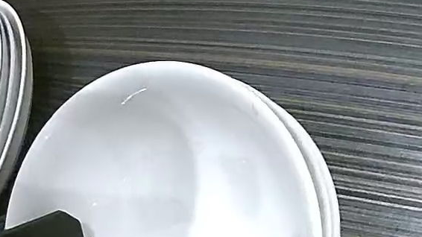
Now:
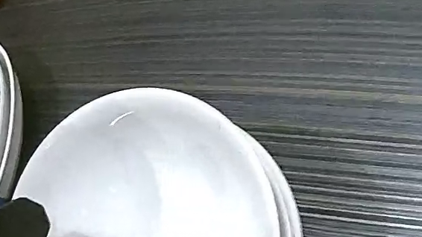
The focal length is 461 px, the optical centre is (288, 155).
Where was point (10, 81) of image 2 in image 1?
[21, 44]
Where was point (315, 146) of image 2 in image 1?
[342, 125]
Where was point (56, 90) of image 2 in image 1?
[70, 54]
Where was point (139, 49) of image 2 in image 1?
[159, 16]
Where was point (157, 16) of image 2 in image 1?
out of view
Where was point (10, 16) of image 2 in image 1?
out of view
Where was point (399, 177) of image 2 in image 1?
out of view
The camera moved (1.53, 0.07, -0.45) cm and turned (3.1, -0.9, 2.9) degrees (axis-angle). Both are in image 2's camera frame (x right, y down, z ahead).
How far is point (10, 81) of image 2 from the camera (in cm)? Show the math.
Match in image 1: (21, 44)
Lens distortion: too large to triangulate
Estimated depth: about 25.0 cm
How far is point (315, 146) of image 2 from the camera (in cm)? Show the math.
Match in image 1: (342, 125)
Lens distortion: small
With the camera's turn undone = (342, 125) rotated by (-3.1, 0.9, -2.9) degrees = (348, 147)
Parallax in x = 348 - 315 = 33 px
Pixels from centre = 348 - 288 = 60 px
Depth = (focal length * move right - pixels from centre * move ahead) / parallax = (461 * 1.53 - 60 * (-0.45)) / 33 = (705.33 - (-27)) / 33 = 732.33 / 33 = 22.2 cm
